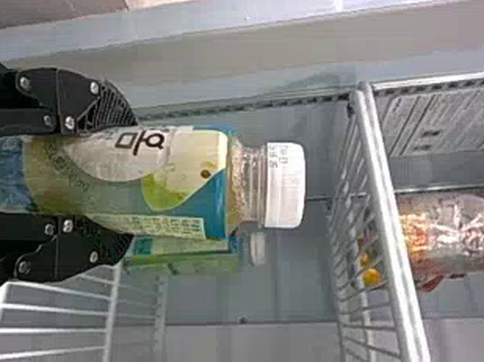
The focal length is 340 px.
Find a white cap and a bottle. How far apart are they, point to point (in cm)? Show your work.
White cap: pixel (285, 193), depth: about 14.7 cm
Bottle: pixel (158, 181), depth: about 14.3 cm
Gap across the image: about 5.4 cm
Depth gap = 14.7 - 14.3 = 0.4 cm
Total distance = sqrt(gap across the image^2 + depth gap^2) = sqrt(5.4^2 + 0.4^2) = 5.4 cm
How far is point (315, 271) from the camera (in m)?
0.560
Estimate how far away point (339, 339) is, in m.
0.500
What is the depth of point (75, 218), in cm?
14.3
